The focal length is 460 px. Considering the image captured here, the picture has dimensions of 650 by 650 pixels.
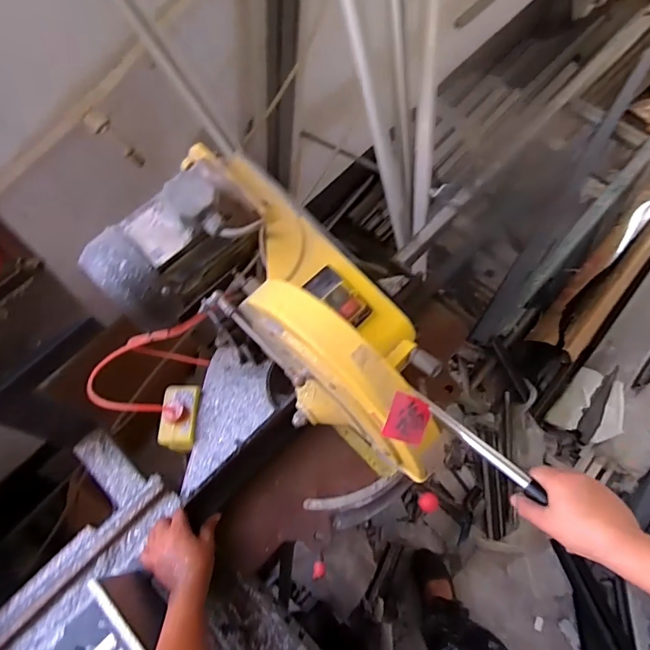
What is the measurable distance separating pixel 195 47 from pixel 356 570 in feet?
4.209

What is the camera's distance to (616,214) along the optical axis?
1771mm

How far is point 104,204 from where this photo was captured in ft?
2.927

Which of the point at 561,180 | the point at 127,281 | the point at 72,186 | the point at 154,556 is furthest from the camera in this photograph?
the point at 561,180

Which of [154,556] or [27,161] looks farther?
[27,161]

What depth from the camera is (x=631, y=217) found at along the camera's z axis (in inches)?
67.24

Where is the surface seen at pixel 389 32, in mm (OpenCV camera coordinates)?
(105, -481, 761)

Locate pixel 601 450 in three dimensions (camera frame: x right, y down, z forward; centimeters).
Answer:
(83.3, 37.9, 139.6)

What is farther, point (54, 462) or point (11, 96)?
point (54, 462)

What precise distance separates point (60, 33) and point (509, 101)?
152.2 cm

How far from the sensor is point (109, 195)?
0.891 m

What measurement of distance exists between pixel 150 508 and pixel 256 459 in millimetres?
187

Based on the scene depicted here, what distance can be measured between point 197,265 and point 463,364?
107.3 cm

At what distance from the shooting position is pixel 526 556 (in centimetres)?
130.7

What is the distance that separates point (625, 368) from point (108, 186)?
1.541m

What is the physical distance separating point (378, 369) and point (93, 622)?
1.985 ft

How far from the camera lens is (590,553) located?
0.448m

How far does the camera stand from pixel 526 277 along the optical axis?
2.884 ft

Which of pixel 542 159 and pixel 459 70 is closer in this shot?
pixel 542 159

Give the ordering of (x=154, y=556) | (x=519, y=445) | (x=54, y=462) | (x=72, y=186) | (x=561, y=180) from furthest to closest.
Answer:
(x=519, y=445)
(x=54, y=462)
(x=561, y=180)
(x=72, y=186)
(x=154, y=556)

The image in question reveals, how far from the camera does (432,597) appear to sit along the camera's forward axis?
1.214m

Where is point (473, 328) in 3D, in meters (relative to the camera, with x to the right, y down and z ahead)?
(0.283, 0.007, 0.879)

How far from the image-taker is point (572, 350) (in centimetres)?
138.7
